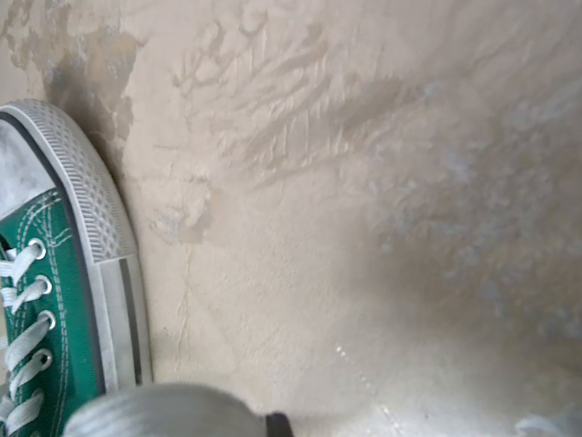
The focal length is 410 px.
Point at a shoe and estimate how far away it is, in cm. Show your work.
Location: (62, 241)
Edge pixels: (5, 352), (147, 331)
Span in the image = sqrt((147 - 5)**2 + (352 - 331)**2) = 144 px
Physical span ~ 6.4 cm
Distance = focal length * physical span / span in the image = 410 * 6.4 / 144 = 18.2 cm
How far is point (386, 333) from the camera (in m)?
0.12
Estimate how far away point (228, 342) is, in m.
0.16
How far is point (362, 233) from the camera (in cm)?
12.0
